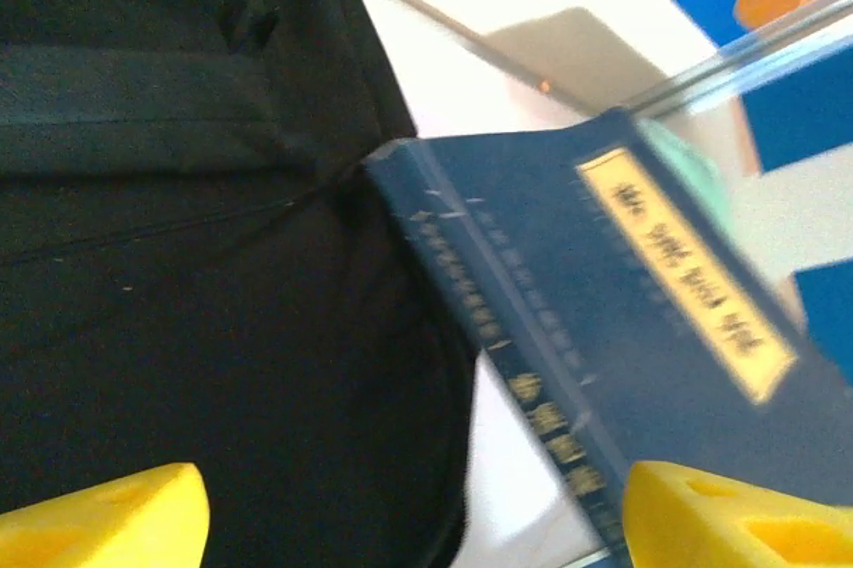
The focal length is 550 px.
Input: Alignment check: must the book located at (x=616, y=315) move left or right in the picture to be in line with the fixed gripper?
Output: left
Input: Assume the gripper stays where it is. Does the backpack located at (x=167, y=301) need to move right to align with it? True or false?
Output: True.
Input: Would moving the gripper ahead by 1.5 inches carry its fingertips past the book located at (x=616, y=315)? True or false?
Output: False.
